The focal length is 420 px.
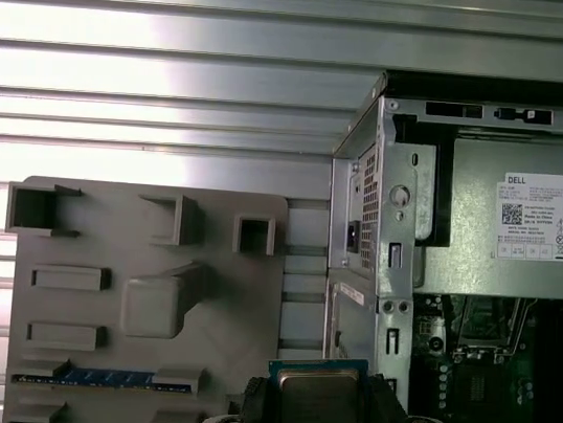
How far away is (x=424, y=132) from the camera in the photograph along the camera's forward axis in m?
0.187

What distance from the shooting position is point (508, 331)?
13.05 inches

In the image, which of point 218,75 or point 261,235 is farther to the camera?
point 218,75

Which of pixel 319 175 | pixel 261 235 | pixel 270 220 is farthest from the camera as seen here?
pixel 319 175

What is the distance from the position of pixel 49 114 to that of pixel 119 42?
0.085 m

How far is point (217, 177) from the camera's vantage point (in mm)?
353

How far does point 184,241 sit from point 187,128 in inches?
3.97

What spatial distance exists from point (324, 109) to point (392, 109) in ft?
0.579

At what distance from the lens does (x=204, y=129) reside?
35.7 cm

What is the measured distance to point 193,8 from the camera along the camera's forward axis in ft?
1.195

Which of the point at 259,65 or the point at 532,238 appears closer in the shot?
the point at 532,238

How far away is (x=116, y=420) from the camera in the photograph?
33.3 cm

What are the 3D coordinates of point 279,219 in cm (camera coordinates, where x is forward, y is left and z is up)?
(34.8, 0.1, -0.7)

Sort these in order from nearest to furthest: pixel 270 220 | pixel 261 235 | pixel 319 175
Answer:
1. pixel 270 220
2. pixel 261 235
3. pixel 319 175

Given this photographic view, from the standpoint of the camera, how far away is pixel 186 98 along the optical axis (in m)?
0.359

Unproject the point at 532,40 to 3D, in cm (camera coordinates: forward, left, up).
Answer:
(36.9, -22.6, 15.4)

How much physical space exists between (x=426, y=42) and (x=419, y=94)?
212mm

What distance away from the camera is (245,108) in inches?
14.14

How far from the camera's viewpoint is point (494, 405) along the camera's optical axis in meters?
0.329

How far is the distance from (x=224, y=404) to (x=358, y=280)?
0.171 metres

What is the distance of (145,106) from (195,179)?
75 millimetres

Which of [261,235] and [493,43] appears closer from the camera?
[261,235]

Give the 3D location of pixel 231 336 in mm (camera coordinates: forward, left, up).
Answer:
(340, 41, -104)
